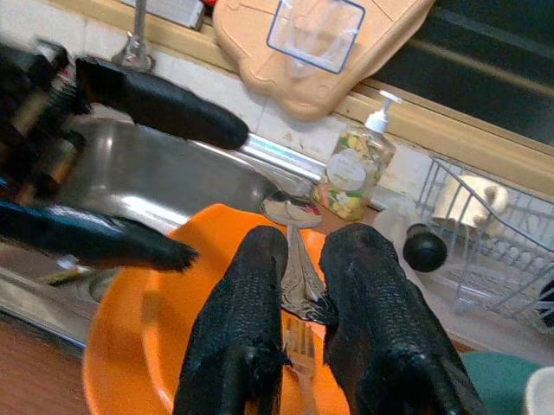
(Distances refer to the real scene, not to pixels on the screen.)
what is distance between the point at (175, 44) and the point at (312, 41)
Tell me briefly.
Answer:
Just about 26.0 cm.
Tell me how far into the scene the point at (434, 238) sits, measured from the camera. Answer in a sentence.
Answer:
That's 38.2 cm.
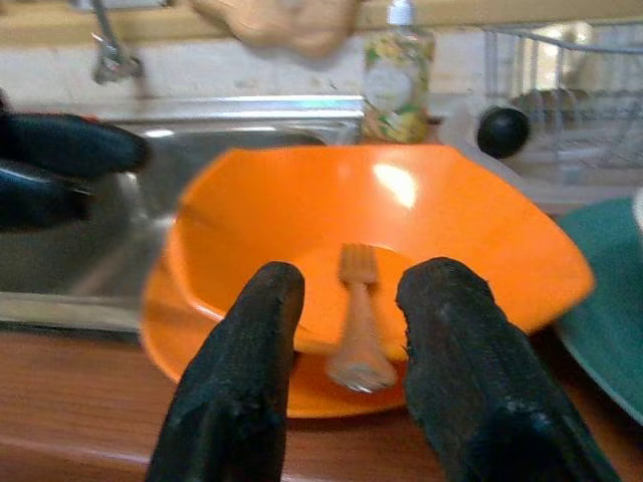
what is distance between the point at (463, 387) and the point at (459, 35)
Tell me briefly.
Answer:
Just about 58.1 cm.
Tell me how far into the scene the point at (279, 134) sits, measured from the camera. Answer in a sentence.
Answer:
That's 55.6 cm.
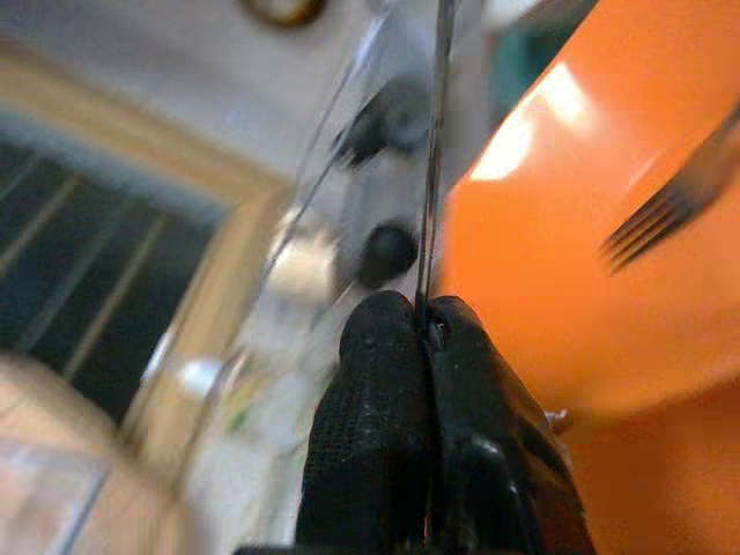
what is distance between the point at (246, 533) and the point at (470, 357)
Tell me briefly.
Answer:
Just about 44.8 cm.
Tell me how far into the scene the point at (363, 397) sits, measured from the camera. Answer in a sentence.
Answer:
That's 6.3 cm.
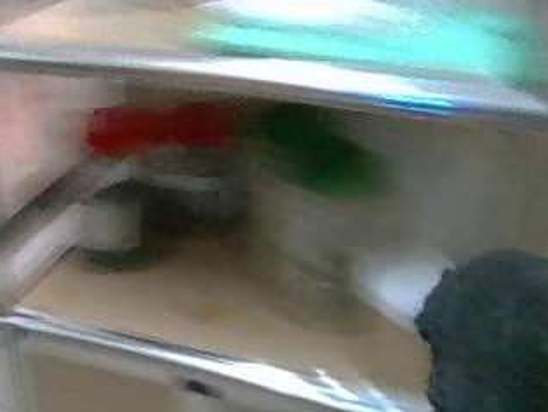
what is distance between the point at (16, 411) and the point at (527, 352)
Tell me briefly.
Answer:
Just about 97.1 cm.
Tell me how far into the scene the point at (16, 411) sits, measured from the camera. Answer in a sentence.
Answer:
That's 93.2 cm.
